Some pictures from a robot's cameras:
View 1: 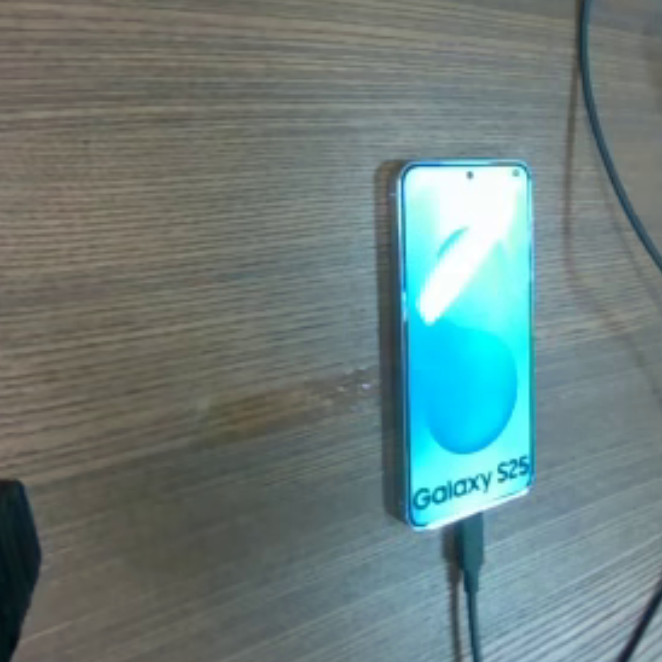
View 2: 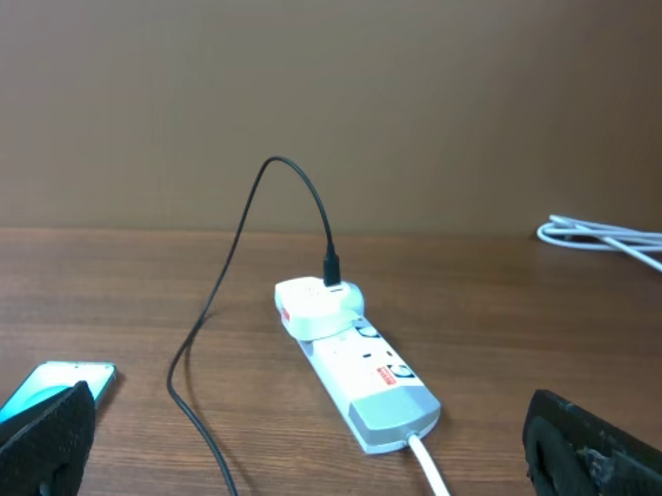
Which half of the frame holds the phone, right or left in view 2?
left
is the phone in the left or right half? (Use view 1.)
right
